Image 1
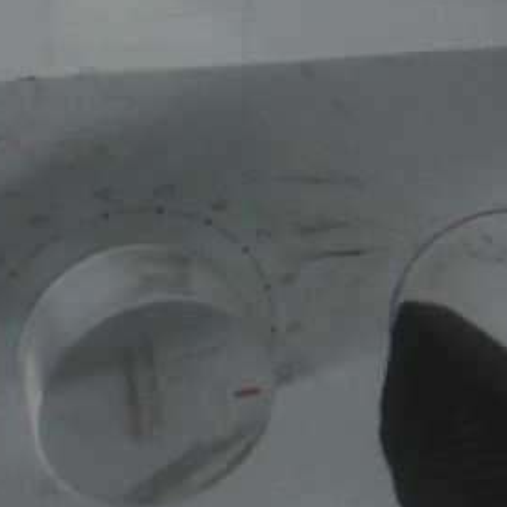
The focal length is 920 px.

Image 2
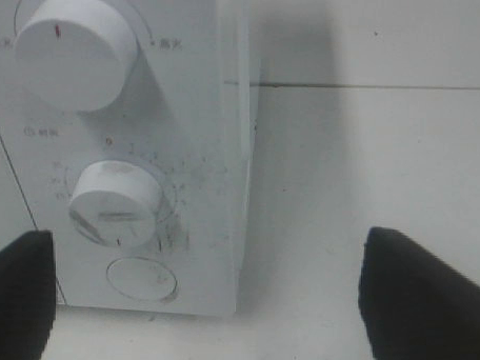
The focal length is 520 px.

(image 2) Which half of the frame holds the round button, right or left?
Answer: left
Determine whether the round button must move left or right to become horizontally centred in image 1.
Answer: right
